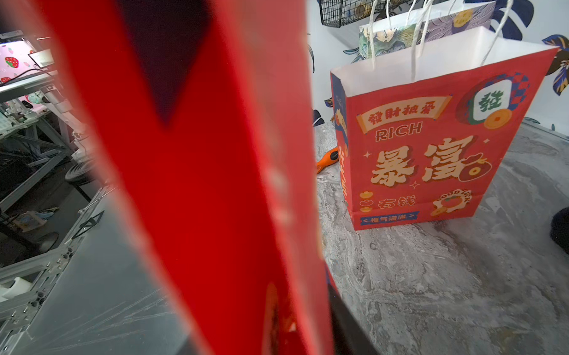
Estimate the distance between the camera and the spot at column 389, row 217. (Unit: centimeters)
40.4cm
Which is closer to the camera if you compare the spot at column 500, row 165 and the spot at column 425, row 117?
the spot at column 425, row 117
How far does the spot at column 96, row 288 lie from the point of view of this shot? (Unit: centimeters)
47.8cm
Estimate the camera's range to the spot at column 96, row 246. (Unit: centimeters)
58.3cm
